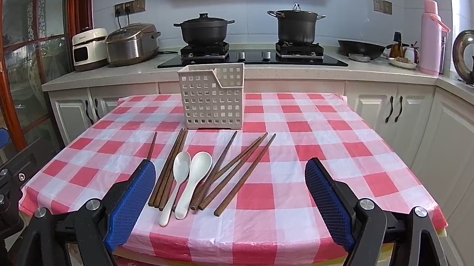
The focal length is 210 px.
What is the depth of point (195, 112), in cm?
49.6
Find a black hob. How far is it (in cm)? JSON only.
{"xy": [258, 59], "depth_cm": 84.7}
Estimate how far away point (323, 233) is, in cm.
21.9
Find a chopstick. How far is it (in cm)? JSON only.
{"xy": [232, 194], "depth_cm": 30.5}
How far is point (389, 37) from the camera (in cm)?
114.0
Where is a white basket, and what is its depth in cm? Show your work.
Pixel: (211, 89)
Opposite edges: (181, 96), (242, 96)
Size in pixels = 242 − 181 = 61 px
Physical size ≈ 14.3 cm
Depth = focal length × physical size / size in pixels = 210 × 14.3 / 61 = 49.2 cm
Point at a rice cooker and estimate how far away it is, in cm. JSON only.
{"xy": [89, 49], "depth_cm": 97.6}
